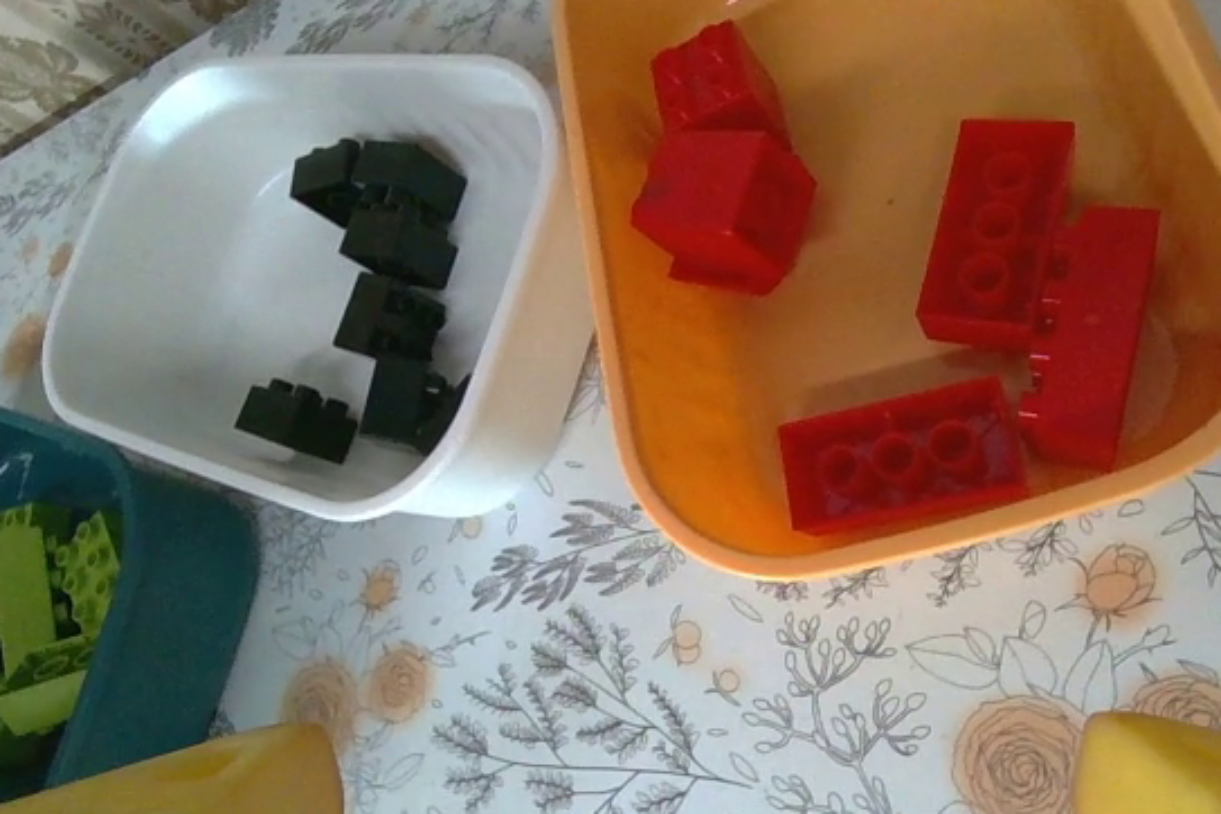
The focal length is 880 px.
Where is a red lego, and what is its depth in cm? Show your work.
Pixel: (1008, 192)
Edges: (971, 343), (1023, 122)
Size in the image = √((1023 − 971)² + (343 − 122)²) = 227 px
Real size ≈ 6.5 cm
Depth = focal length × real size ÷ size in the image = 880 × 6.5 ÷ 227 = 25.2 cm
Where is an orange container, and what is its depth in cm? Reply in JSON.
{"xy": [902, 14], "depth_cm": 30.3}
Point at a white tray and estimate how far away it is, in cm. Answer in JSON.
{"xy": [207, 284], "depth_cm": 41.8}
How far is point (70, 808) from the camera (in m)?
0.07
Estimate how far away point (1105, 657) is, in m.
0.23
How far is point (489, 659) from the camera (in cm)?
31.4
